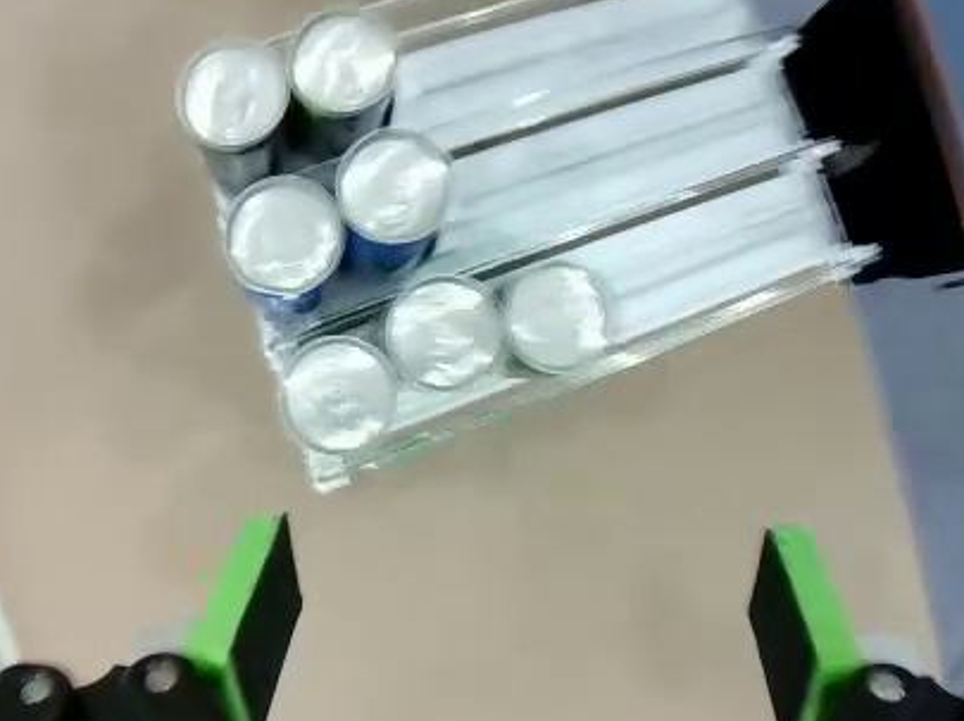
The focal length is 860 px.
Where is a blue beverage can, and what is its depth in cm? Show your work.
Position in the image: (393, 172)
Edge pixels: (339, 196), (444, 207)
Size in the image = sqrt((444 - 339)^2 + (207 - 196)^2) = 106 px
Physical size: about 4.5 cm
Depth = focal length * physical size / size in the image = 860 * 4.5 / 106 = 36.5 cm
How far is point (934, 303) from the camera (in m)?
1.654
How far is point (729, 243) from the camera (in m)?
0.543
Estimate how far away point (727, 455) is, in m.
0.535
